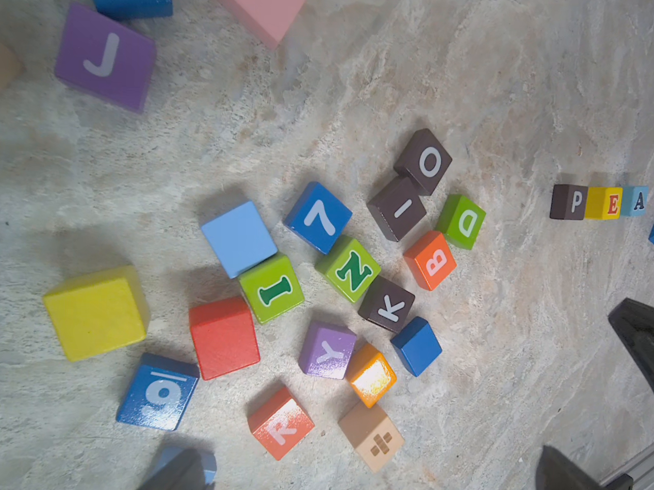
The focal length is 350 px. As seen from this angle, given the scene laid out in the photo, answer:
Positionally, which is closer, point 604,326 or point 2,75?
point 2,75

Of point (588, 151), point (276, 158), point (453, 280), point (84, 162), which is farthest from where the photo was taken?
point (588, 151)

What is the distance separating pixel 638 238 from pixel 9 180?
0.54 metres

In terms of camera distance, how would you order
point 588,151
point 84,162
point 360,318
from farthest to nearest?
1. point 588,151
2. point 360,318
3. point 84,162

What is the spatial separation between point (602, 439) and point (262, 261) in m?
0.50

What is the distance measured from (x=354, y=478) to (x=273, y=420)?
10.0cm

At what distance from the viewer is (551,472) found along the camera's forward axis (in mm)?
75

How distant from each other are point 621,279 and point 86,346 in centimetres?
48.6

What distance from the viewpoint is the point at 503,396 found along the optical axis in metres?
0.31

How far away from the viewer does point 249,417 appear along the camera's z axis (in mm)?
219

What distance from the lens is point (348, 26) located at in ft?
0.68

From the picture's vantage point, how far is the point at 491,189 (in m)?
0.27

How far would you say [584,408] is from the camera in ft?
1.21

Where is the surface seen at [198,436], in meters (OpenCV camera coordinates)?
(-0.074, 0.106, 0.210)

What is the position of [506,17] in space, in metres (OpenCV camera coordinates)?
(0.133, -0.157, 0.248)

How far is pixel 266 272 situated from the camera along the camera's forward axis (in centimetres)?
19.2

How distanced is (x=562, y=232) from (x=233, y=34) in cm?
31.3

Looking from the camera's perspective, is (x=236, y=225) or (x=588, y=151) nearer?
(x=236, y=225)

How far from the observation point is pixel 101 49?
0.16 metres

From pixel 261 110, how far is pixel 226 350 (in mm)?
120

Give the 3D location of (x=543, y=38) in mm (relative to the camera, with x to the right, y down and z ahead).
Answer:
(174, -154, 264)

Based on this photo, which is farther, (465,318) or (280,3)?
(465,318)

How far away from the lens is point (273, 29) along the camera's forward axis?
7.13 inches
